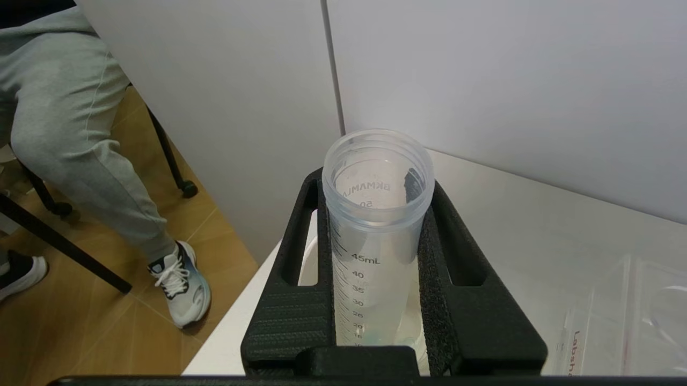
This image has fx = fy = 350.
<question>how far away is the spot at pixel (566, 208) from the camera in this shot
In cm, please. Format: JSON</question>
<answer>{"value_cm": 27.0}</answer>
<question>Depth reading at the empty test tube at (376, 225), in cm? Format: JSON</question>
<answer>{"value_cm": 9.7}</answer>
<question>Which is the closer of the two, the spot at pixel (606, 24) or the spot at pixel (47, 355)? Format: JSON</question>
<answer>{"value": "spot at pixel (606, 24)"}</answer>
